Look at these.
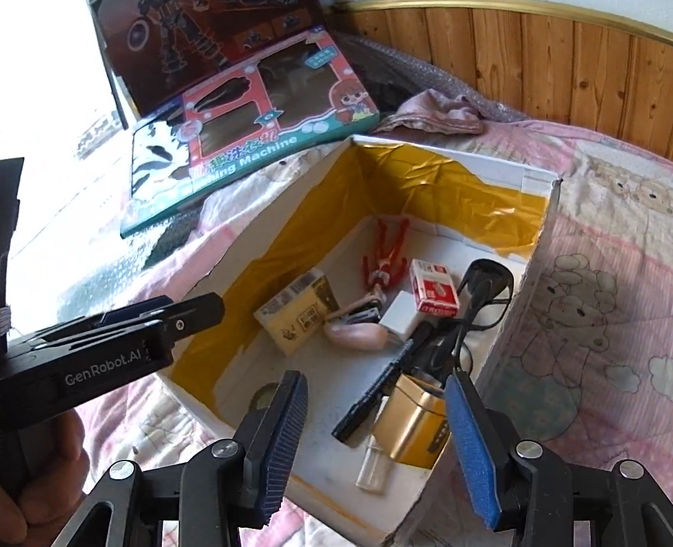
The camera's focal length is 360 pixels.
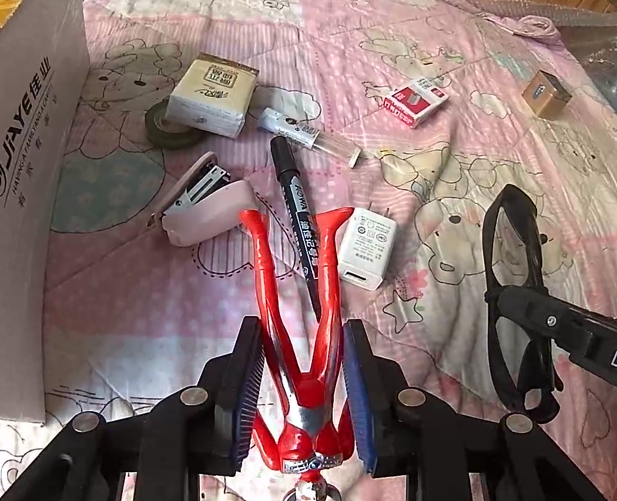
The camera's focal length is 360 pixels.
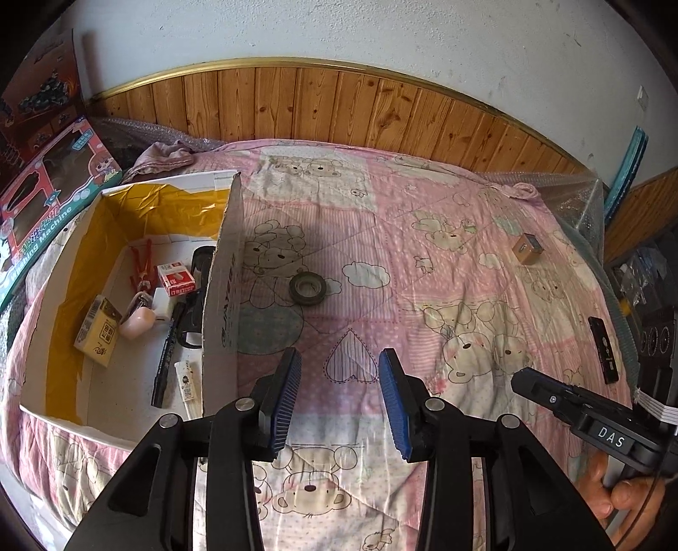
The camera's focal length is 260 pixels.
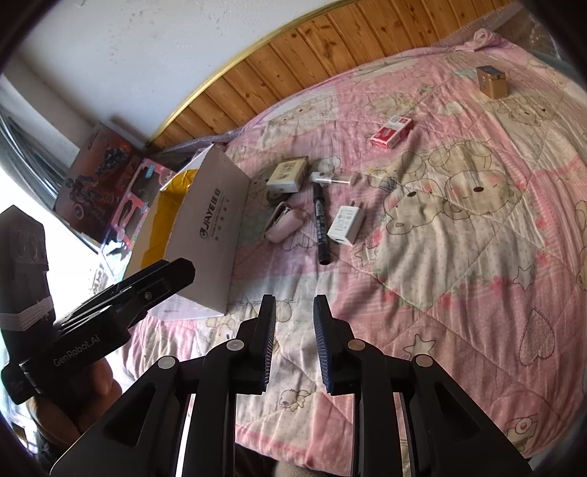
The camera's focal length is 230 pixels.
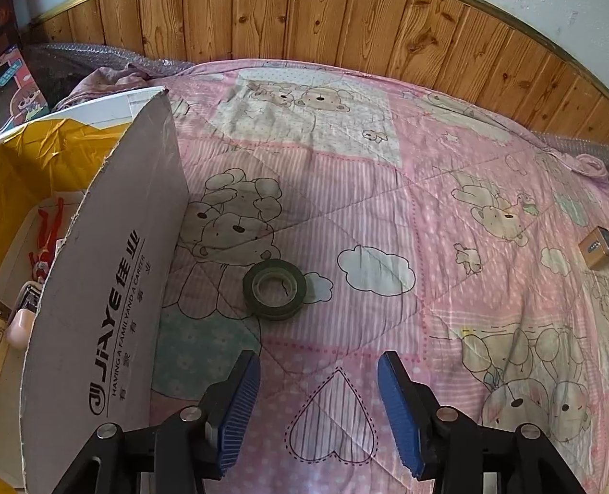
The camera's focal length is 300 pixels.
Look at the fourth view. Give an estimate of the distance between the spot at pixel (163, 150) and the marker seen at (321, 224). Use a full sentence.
The distance from the spot at pixel (163, 150) to the marker seen at (321, 224) is 87.3 centimetres.
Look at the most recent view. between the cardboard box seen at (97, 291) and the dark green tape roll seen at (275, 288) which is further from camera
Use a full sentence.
Between the cardboard box seen at (97, 291) and the dark green tape roll seen at (275, 288), the one lying at greater depth is the dark green tape roll.
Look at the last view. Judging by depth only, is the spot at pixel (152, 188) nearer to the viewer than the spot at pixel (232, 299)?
Yes
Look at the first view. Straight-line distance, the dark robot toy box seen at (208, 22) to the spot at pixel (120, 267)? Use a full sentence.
The Euclidean distance from the dark robot toy box seen at (208, 22) to the spot at pixel (120, 267) measures 51.5 centimetres.
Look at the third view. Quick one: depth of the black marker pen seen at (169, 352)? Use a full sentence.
The depth of the black marker pen seen at (169, 352) is 24.8 centimetres.
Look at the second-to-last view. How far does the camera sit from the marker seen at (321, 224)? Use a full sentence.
Along the camera's viewing axis, the marker seen at (321, 224) is 29.0 centimetres out.
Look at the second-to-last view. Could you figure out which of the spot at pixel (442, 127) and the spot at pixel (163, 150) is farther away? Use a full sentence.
Of the spot at pixel (442, 127) and the spot at pixel (163, 150), the one sitting further away is the spot at pixel (163, 150).
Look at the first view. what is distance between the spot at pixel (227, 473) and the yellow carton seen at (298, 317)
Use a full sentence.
The distance from the spot at pixel (227, 473) to the yellow carton seen at (298, 317) is 27.0 centimetres.
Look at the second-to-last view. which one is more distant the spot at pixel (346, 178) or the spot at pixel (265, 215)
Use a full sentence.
Given the spot at pixel (346, 178) and the spot at pixel (265, 215), the farther one from the lens is the spot at pixel (265, 215).
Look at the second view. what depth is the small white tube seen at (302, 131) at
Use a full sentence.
The depth at the small white tube seen at (302, 131) is 26.1 centimetres.
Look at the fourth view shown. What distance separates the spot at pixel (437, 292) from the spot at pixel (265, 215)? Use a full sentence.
A straight line from the spot at pixel (437, 292) to the spot at pixel (265, 215) would be 29.5 centimetres long.
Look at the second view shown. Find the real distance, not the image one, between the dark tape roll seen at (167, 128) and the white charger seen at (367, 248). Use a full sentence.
The direct distance between the dark tape roll seen at (167, 128) and the white charger seen at (367, 248) works out to 16.4 centimetres.
